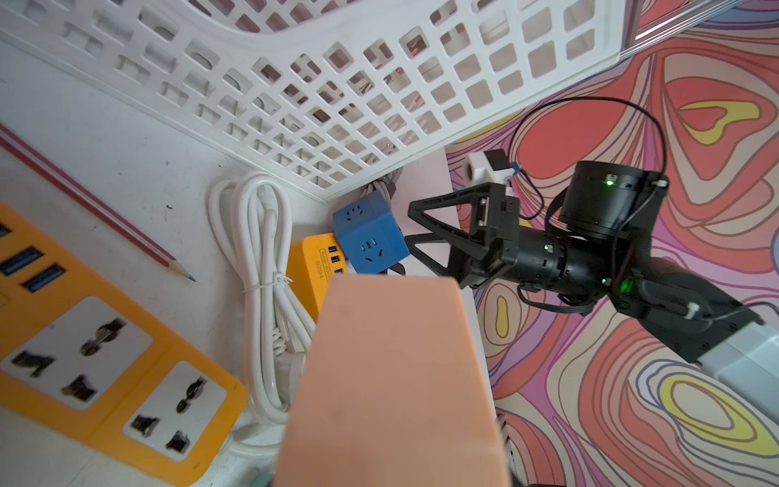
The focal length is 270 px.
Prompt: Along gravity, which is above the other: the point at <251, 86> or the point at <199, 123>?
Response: the point at <251, 86>

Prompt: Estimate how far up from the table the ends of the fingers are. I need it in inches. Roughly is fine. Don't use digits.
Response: six inches

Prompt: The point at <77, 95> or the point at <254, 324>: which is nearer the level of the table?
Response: the point at <77, 95>

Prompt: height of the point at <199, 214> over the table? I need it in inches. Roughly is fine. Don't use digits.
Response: zero inches

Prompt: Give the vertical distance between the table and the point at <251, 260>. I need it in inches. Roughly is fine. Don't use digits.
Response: one inch

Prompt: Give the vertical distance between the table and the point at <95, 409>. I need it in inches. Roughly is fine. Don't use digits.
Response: one inch

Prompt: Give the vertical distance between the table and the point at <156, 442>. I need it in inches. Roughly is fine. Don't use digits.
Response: one inch

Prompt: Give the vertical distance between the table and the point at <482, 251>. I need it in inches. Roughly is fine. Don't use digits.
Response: six inches

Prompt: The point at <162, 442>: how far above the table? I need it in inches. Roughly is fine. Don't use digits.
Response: one inch

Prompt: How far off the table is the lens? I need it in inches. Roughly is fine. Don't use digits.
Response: eight inches

